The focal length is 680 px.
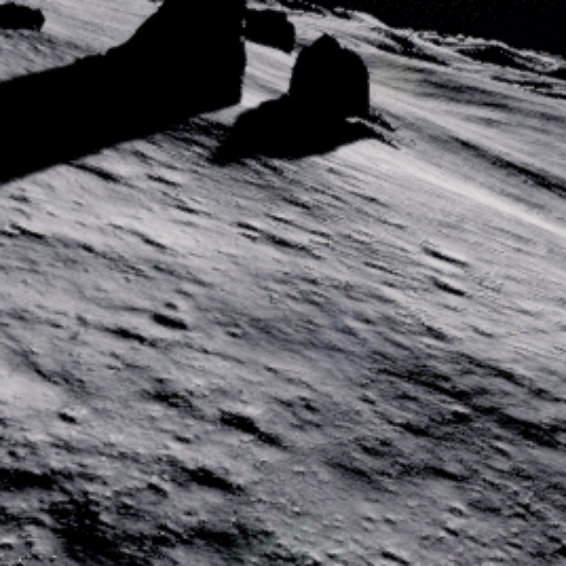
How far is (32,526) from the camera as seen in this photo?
9348 millimetres

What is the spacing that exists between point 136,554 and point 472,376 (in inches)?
332

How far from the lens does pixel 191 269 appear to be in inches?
670

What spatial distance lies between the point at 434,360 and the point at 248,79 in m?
41.3

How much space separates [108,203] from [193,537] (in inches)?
484

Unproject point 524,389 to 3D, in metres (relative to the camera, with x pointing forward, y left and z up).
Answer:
(15.02, -5.49, -2.35)

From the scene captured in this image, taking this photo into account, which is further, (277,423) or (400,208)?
(400,208)

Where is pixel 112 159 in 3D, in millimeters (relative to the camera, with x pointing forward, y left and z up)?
(24004, 5717, 4398)

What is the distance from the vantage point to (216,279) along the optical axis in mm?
16751

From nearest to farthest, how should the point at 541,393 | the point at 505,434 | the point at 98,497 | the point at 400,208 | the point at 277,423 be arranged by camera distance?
the point at 98,497 < the point at 277,423 < the point at 505,434 < the point at 541,393 < the point at 400,208

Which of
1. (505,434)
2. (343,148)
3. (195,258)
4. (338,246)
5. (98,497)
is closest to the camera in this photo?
(98,497)

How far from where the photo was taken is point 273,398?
42.1 feet

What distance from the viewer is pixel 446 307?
59.7ft

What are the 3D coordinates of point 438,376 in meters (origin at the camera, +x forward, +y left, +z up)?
(14.75, -3.45, -1.98)

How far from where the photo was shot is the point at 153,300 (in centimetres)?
1521

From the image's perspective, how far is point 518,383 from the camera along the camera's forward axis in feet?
50.0

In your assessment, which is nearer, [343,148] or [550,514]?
[550,514]

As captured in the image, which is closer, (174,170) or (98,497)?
(98,497)

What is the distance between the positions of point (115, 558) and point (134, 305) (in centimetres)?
653

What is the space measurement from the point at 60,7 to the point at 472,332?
176ft

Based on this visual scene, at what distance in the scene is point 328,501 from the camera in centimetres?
1072

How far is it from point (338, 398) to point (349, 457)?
5.50ft

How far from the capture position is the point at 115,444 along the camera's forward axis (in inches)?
431
